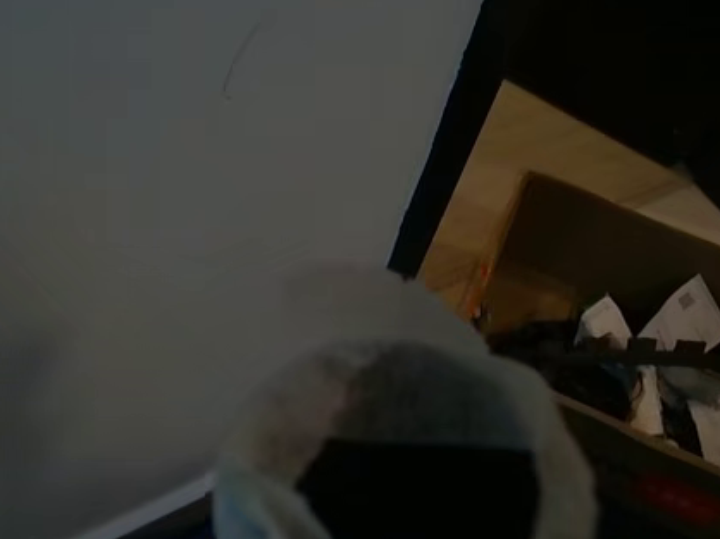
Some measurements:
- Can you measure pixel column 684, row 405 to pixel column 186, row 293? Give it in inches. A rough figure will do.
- 26 inches
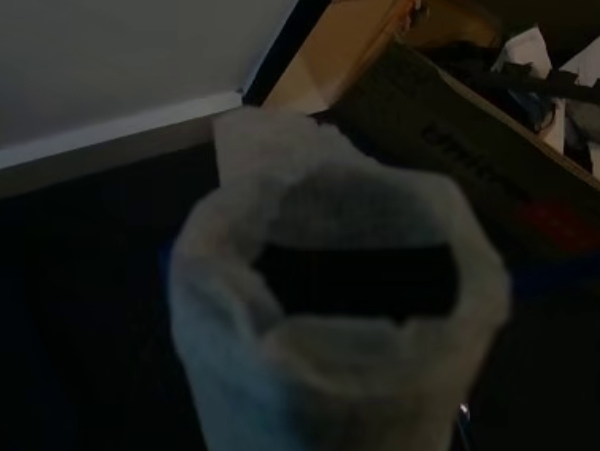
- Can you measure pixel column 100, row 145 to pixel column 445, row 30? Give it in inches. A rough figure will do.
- 19 inches
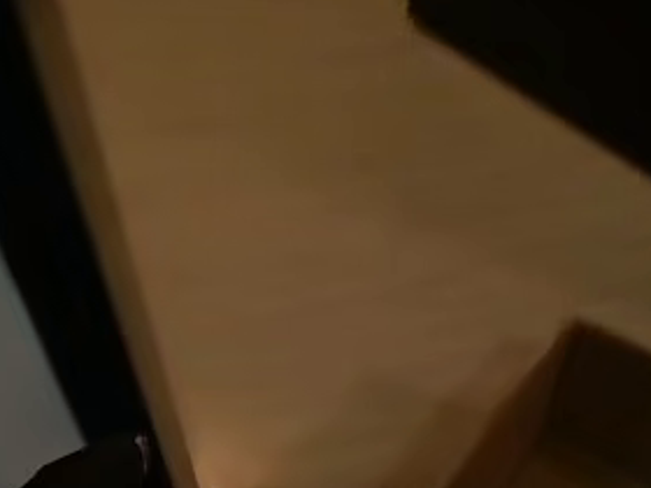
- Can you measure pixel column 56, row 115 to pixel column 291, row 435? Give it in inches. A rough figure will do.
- 23 inches
